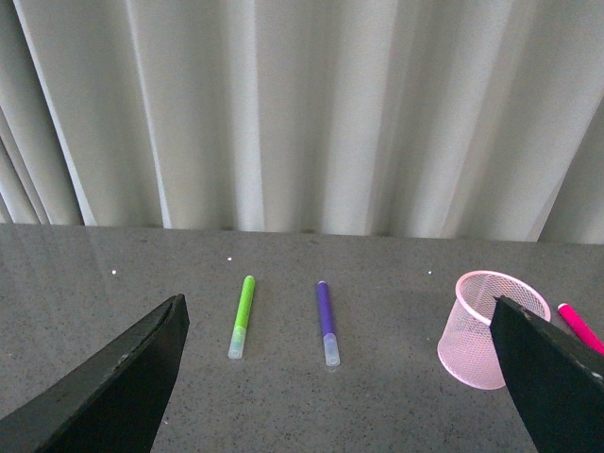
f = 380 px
Hand cam up/down from the tool axis for the purple pen located at (327,322): down
required lateral move for the cup located at (466,345): right
Wrist image vertical direction from the gripper's centerline for the cup located at (466,345): down
